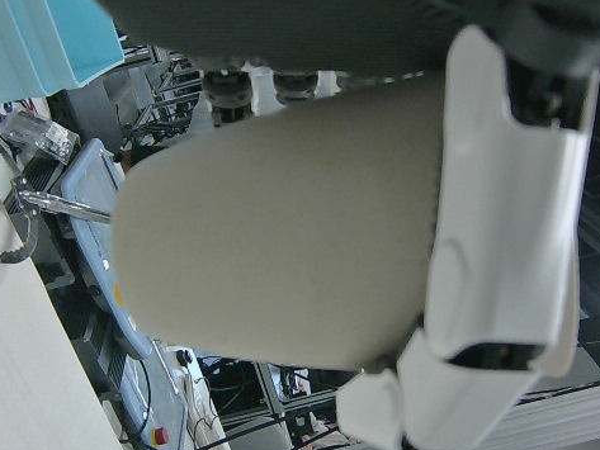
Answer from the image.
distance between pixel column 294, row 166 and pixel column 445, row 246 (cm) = 3
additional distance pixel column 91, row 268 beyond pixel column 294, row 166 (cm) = 67
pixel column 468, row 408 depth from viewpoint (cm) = 9
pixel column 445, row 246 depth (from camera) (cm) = 8
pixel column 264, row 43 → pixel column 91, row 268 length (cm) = 74
